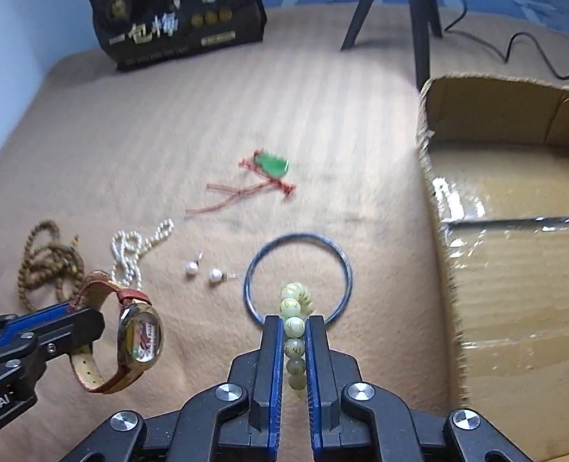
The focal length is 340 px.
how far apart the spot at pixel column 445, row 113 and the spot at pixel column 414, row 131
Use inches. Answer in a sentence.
A string stretched from the spot at pixel column 445, row 113 to the spot at pixel column 414, row 131 would measure 1.7 inches.
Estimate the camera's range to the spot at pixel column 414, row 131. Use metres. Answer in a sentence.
The range from the camera to the spot at pixel column 414, row 131 is 0.265 metres.
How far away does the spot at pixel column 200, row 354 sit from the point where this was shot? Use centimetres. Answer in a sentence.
The distance between the lens and the spot at pixel column 200, row 354 is 20.3 centimetres.
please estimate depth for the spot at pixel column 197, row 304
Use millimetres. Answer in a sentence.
Relative to the camera, the spot at pixel column 197, row 304 sits at a depth of 221 millimetres.
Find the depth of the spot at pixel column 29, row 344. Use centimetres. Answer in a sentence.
Looking through the camera, the spot at pixel column 29, row 344 is about 10.5 centimetres away.
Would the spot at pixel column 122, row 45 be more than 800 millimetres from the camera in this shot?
No.
